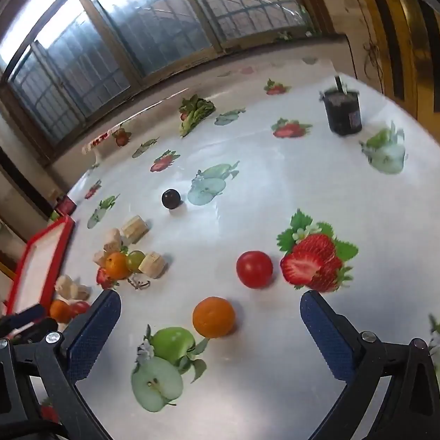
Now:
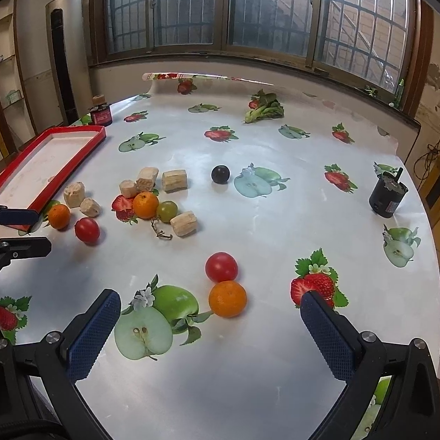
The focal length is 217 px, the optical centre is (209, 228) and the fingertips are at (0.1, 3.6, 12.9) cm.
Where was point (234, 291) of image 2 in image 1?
[213, 307]
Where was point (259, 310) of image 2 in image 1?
[256, 312]
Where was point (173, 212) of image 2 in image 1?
[140, 259]
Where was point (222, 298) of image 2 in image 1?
[202, 320]
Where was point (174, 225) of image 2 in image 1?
[143, 271]
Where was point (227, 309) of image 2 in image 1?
[213, 328]
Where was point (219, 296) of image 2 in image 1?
[199, 319]
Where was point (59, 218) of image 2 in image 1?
[59, 313]
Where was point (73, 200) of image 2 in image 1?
[65, 292]
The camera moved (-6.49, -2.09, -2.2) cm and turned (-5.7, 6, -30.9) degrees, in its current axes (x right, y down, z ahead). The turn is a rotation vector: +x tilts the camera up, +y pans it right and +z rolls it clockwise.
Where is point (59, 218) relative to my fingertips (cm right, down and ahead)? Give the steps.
In image 1: (59, 313)
Lens distortion: too large to triangulate
Depth by eye ≈ 24.1 cm
Right of the camera ≈ -20.3 cm
Down from the camera ≈ -1.5 cm
From the fingertips = (right, down, depth) − fingertips = (-20.3, -1.5, 24.1) − (0.1, 3.6, 12.9) = (-20.4, -5.1, 11.2) cm
Between the fingers? no
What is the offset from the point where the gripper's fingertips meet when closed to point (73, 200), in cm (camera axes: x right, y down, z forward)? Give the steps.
In image 1: (65, 292)
Lens distortion: too large to triangulate
Depth by eye ≈ 27.7 cm
Right of the camera ≈ -20.5 cm
Down from the camera ≈ -4.3 cm
From the fingertips = (right, down, depth) − fingertips = (-20.5, -4.3, 27.7) − (0.1, 3.6, 12.9) = (-20.6, -7.9, 14.8) cm
Between the fingers? no
